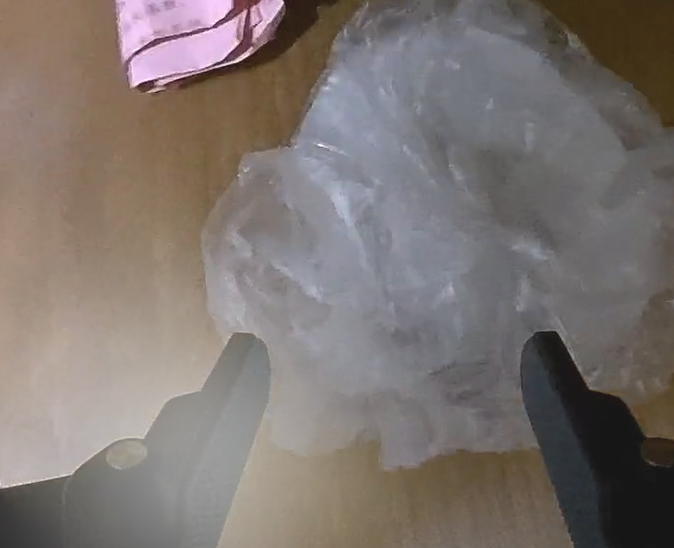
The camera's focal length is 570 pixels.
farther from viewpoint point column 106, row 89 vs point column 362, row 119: Point column 106, row 89.
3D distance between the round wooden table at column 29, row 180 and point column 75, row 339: 53mm.
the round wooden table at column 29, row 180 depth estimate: 162mm.
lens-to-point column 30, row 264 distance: 158mm.
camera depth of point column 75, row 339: 155mm.
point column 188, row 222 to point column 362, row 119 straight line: 59mm.
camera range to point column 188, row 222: 161mm.
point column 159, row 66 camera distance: 159mm.
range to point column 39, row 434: 149mm.
